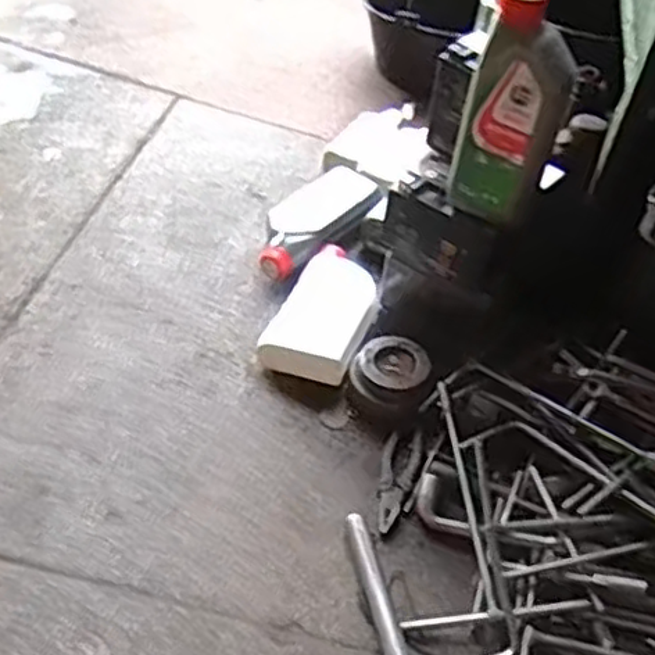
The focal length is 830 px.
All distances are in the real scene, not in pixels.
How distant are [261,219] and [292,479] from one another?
0.482 meters

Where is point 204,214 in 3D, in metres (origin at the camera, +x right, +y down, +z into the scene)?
(-0.192, -0.176, 1.306)

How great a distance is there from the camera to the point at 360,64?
5.657 feet

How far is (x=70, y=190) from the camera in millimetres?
1323

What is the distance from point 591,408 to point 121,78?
1.090 m

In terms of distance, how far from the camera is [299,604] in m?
0.859

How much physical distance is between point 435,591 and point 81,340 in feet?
1.834

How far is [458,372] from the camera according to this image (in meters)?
1.039

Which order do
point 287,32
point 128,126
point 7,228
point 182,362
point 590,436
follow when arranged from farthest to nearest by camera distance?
1. point 287,32
2. point 128,126
3. point 7,228
4. point 182,362
5. point 590,436

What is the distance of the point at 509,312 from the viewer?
3.395 ft

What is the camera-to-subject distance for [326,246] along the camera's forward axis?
3.912 ft

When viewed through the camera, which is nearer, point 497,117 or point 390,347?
point 497,117

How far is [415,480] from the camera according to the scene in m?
0.959

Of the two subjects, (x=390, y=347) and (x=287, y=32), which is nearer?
(x=390, y=347)

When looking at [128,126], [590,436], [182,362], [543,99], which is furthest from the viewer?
[128,126]

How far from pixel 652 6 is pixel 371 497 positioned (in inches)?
24.66

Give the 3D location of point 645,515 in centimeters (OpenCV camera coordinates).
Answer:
(33.4, 19.8, 86.9)

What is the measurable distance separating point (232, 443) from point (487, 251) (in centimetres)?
37.6

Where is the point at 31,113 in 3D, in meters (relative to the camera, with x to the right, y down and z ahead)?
(-0.530, -0.382, 1.498)

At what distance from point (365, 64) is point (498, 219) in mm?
899

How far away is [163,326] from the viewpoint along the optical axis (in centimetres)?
112.1

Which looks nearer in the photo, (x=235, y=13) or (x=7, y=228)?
(x=7, y=228)

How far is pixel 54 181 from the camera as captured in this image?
4.387 ft
